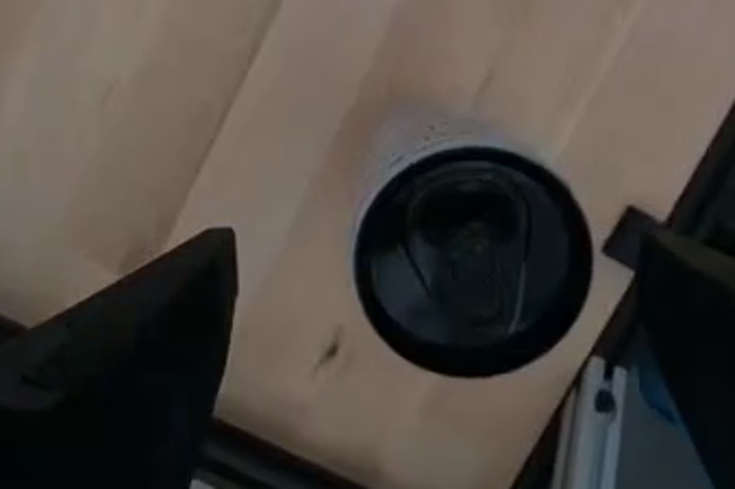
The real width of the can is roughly 6 cm.
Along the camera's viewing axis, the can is 17 cm out.
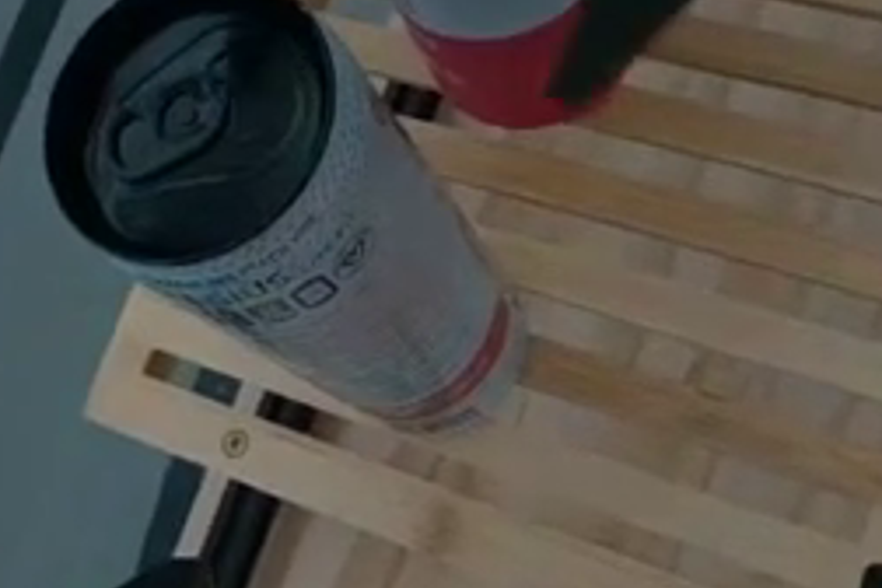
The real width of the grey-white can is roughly 5 cm.
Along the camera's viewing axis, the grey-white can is 19 cm out.
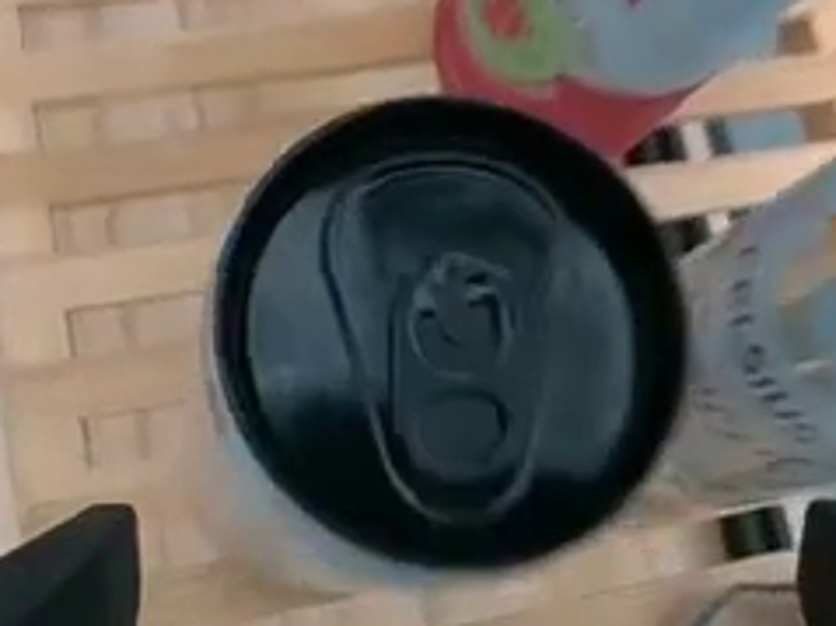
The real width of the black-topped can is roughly 5 cm.
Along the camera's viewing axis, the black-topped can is 12 cm out.
